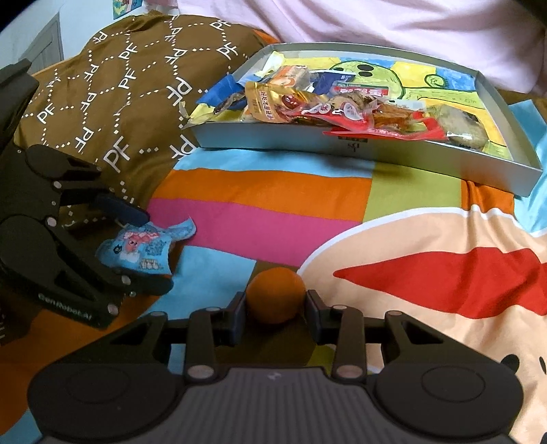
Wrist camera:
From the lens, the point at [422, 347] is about 6 cm away.
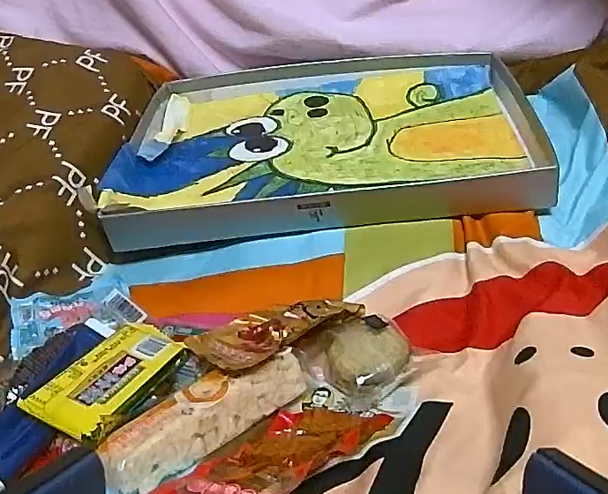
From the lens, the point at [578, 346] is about 34 cm away.
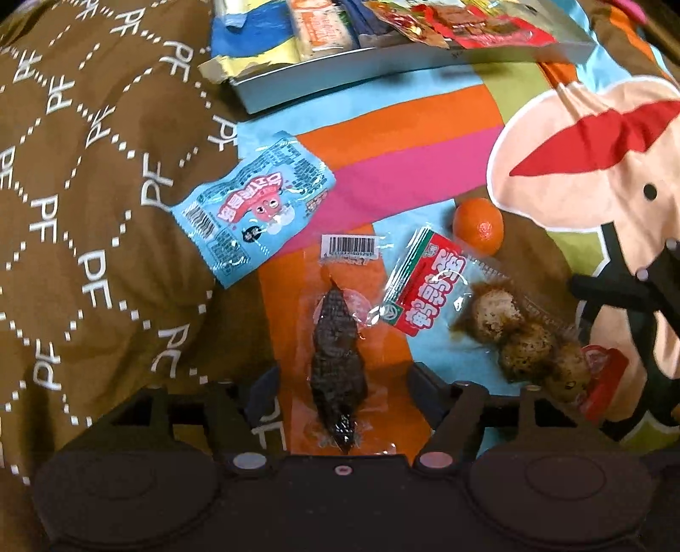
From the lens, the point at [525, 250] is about 18 cm away.
